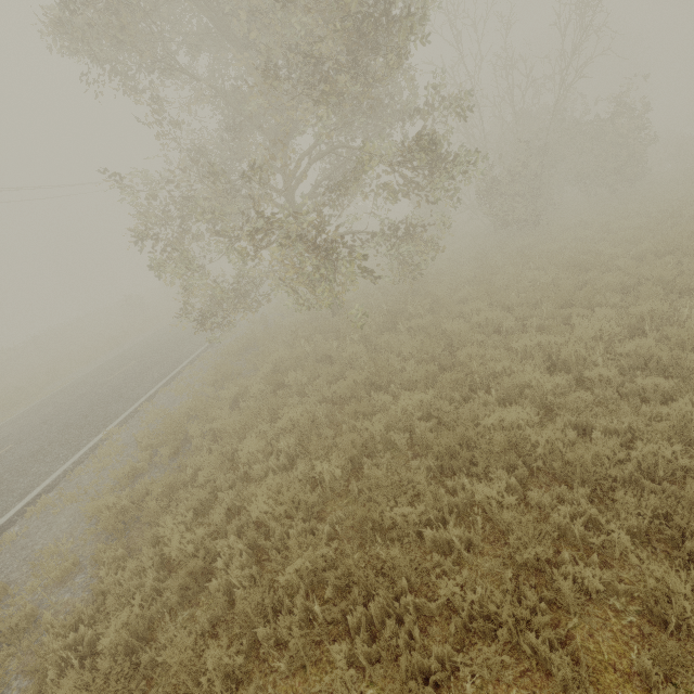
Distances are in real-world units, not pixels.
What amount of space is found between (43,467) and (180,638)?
744 centimetres

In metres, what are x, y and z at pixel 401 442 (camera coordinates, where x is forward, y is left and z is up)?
(6.34, -1.00, -1.75)

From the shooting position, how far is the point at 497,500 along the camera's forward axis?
4379 mm

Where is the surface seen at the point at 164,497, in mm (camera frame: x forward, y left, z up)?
(6441, 3392, -2788)

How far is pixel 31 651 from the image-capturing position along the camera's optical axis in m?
4.52

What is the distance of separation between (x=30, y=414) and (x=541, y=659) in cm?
1718

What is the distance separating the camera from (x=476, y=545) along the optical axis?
4.11 m

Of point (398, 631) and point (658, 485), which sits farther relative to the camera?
point (658, 485)

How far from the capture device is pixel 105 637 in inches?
168

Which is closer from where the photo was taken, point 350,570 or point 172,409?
point 350,570

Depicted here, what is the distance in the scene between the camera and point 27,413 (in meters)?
13.6

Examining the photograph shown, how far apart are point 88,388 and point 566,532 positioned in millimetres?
16492

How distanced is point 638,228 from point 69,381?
2537cm

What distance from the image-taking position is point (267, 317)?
52.3 feet

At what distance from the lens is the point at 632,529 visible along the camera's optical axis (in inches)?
146

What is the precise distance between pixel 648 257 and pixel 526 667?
1067cm

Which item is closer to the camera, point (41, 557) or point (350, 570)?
point (350, 570)

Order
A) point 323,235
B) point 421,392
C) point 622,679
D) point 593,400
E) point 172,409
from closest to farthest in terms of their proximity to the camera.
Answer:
point 622,679
point 593,400
point 421,392
point 172,409
point 323,235

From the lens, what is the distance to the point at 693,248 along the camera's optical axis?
29.6ft

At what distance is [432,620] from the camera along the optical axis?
12.0ft

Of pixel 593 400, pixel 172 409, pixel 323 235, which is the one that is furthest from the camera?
pixel 323 235

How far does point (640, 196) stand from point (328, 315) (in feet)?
52.8

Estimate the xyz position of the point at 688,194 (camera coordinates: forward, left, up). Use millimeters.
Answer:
(14977, -14719, 6576)
